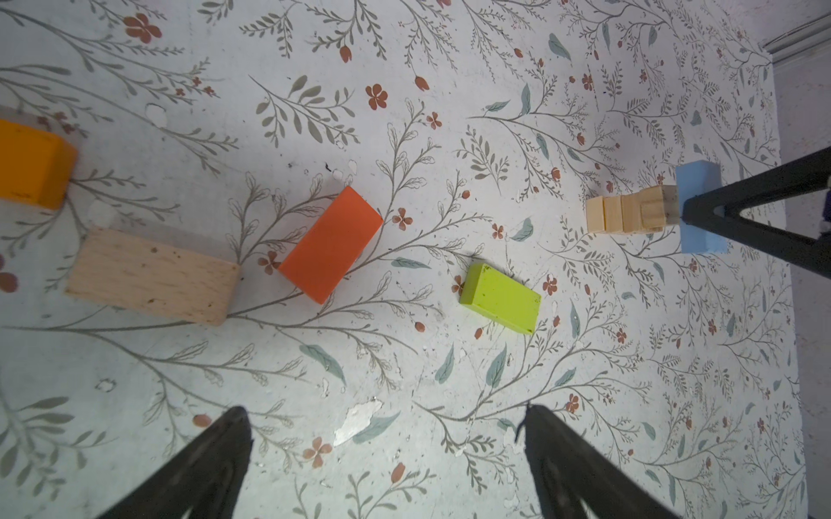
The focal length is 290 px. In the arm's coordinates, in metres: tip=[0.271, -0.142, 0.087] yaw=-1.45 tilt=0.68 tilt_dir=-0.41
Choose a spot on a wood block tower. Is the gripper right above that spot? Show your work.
Wood block tower: at (629, 215)
Where the gripper would land: (334, 363)
Error right in the picture ~ 0.238 m
Error up in the picture ~ 0.097 m
Picture right, in the arm's axes = (cos(yaw), sin(yaw)) = (cos(-1.45), sin(-1.45)) = (0.121, -0.993)
Picture up, in the arm's axes = (-sin(yaw), cos(yaw)) = (0.993, 0.121)
Move = error right * picture right + error up * picture up = 0.238 * (0.121, -0.993) + 0.097 * (0.993, 0.121) = (0.125, -0.225) m
Target = tip + move = (0.271, -0.142) + (0.125, -0.225) = (0.396, -0.367) m
Length of the move = sqrt(0.125**2 + (-0.225)**2) = 0.257 m
Lined up (within 0.02 m)? 0.257 >= 0.02, so no
